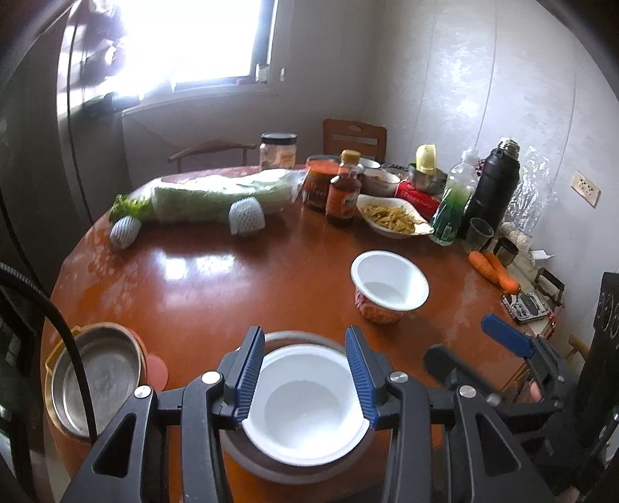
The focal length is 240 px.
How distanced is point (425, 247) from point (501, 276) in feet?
0.635

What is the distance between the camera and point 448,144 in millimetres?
849

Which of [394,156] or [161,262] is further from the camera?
[394,156]

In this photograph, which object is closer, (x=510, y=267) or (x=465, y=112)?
(x=510, y=267)

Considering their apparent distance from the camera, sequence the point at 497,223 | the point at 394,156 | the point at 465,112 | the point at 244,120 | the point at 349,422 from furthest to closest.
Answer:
1. the point at 394,156
2. the point at 244,120
3. the point at 465,112
4. the point at 497,223
5. the point at 349,422

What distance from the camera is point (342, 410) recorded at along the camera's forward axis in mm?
200

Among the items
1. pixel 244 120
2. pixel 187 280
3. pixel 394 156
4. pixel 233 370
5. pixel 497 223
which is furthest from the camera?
pixel 394 156

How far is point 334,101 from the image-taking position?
1.201 metres

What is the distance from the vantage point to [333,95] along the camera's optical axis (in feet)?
3.837

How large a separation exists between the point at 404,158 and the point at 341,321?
3.950 ft

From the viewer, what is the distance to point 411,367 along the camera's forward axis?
25.6cm

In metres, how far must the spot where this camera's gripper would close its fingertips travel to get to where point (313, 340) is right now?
0.103

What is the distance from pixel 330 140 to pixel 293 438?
1322 millimetres

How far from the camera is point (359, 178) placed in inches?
24.37

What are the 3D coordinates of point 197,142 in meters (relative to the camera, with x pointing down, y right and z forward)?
(-0.727, -0.624, 1.103)

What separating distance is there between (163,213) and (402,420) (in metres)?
0.473

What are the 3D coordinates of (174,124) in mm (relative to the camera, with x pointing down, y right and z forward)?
(-805, -735, 976)

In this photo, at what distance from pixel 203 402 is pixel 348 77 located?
1648mm

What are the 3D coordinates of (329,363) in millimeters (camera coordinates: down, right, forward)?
(85, 20, 205)

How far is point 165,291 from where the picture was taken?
0.301 m

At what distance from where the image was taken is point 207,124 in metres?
1.058

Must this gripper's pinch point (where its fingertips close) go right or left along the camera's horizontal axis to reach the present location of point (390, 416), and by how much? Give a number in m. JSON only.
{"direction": "right", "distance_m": 0.028}

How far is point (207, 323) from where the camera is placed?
275mm

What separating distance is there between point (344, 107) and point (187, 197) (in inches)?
52.46

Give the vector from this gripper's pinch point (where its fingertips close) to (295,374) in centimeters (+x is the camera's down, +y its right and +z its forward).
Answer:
(6.7, -1.1, 8.6)

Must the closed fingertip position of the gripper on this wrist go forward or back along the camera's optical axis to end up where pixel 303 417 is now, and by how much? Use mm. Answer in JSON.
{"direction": "forward", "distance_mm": 68}

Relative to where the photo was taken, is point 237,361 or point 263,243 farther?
point 263,243
